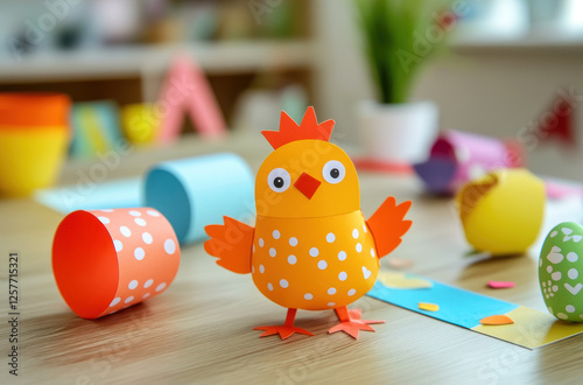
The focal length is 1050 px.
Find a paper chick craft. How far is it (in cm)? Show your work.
Pixel: (309, 229)
Endpoints: (309, 107), (311, 334)
Apparent size = sqrt((311 - 309)^2 + (334 - 107)^2) = 227 px
Real size: about 12.5 cm
Depth = focal length * real size / apparent size = 1050 * 12.5 / 227 = 57.8 cm
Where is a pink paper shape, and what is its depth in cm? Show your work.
Pixel: (465, 159)
Endpoints: (416, 170), (520, 146)
Apparent size = sqrt((520 - 416)^2 + (170 - 146)^2) = 107 px
Real size: about 8.9 cm
Depth = focal length * real size / apparent size = 1050 * 8.9 / 107 = 87.3 cm
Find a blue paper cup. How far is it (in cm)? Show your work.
Pixel: (199, 193)
Endpoints: (146, 202), (253, 183)
Apparent size = sqrt((253 - 146)^2 + (202 - 183)^2) = 109 px
Real size: about 7.9 cm
Depth = focal length * real size / apparent size = 1050 * 7.9 / 109 = 76.1 cm
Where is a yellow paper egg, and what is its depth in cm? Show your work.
Pixel: (503, 211)
Endpoints: (469, 242), (538, 177)
Apparent size = sqrt((538 - 469)^2 + (242 - 177)^2) = 95 px
Real size: about 6.3 cm
Depth = focal length * real size / apparent size = 1050 * 6.3 / 95 = 69.6 cm
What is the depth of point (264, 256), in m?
0.59
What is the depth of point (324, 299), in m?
0.58
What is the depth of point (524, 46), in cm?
127.5
